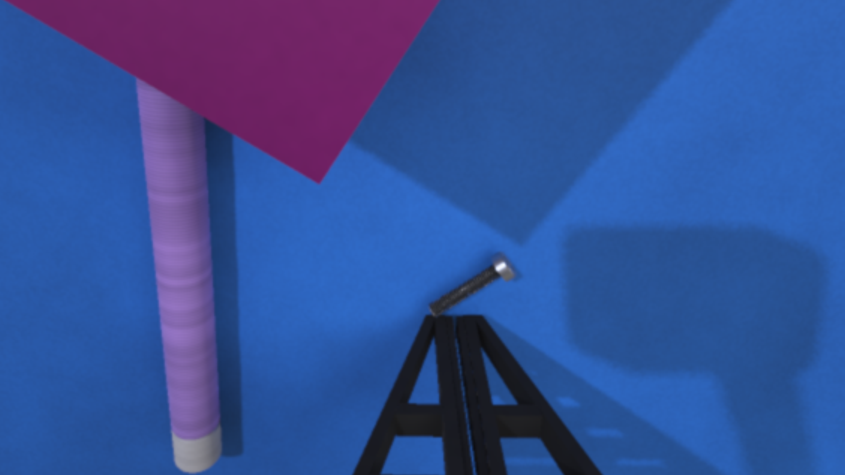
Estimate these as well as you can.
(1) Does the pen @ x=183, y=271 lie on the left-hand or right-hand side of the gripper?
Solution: Pretty sure it's left.
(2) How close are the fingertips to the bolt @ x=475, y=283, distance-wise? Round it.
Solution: The bolt @ x=475, y=283 is 1 cm away.
